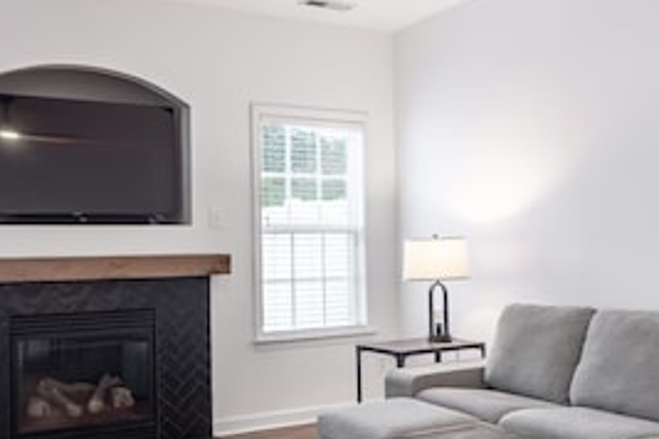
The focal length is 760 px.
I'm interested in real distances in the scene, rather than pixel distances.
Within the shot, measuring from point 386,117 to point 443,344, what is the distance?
180 cm

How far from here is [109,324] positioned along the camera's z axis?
14.5 feet

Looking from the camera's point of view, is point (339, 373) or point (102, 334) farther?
point (339, 373)

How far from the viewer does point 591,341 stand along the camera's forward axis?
11.8 ft

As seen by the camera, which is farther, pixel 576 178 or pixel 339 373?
pixel 339 373

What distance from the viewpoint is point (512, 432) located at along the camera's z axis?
118 inches

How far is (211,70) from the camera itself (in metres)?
4.94

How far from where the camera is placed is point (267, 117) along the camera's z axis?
5113 mm

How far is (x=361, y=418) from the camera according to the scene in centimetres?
319

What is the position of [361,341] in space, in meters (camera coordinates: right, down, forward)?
(0.22, 0.88, 5.32)

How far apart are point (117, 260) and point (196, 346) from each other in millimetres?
745

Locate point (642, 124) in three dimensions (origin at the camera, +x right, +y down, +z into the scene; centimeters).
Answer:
(152, -44, 379)

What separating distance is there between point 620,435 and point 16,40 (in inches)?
147

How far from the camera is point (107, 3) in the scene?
466cm

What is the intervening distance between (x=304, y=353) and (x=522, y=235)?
5.42 ft

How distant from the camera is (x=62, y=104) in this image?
455 cm

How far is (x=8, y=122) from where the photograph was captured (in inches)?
172

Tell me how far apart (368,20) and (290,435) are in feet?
9.25

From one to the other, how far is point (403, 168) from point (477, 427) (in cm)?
282

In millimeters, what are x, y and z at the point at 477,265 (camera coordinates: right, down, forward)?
(930, 303, 4810)
